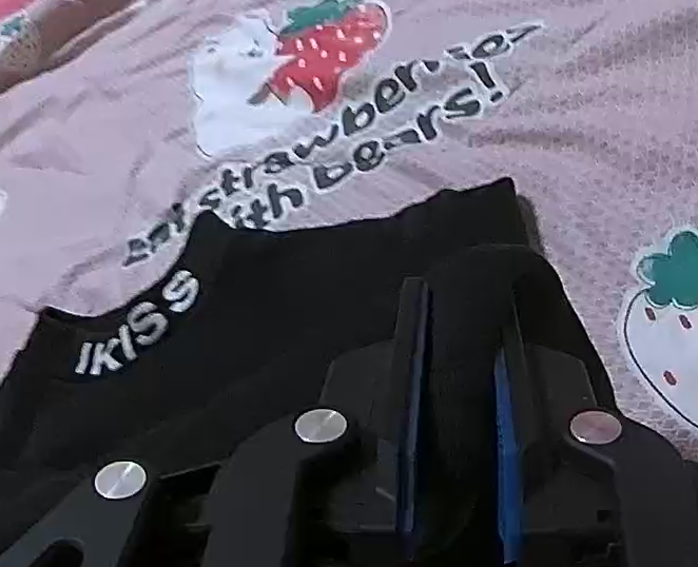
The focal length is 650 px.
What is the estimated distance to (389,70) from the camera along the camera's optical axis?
309 mm

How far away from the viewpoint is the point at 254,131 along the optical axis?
0.354 metres

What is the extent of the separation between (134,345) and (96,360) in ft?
0.099

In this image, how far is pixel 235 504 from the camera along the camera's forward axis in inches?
2.80

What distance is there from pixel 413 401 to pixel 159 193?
32.0 cm

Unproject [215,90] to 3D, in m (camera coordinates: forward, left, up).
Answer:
(0.403, 0.090, 0.122)

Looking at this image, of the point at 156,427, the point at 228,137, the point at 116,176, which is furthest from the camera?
the point at 116,176

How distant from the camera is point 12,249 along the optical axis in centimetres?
44.7

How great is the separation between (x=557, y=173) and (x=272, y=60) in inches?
8.65

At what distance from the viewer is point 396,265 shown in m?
0.241

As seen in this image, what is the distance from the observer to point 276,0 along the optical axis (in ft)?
1.384

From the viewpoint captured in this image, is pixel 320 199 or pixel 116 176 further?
pixel 116 176

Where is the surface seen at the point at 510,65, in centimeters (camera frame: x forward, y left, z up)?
(26.4, -7.0, 9.4)

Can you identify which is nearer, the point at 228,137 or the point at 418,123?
the point at 418,123

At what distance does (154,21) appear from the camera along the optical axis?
52.2 centimetres

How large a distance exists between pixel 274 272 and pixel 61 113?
346 millimetres

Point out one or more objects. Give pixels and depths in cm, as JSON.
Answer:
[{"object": "black garment", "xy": [250, 345], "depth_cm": 26.3}]

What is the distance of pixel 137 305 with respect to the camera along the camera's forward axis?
0.309 meters
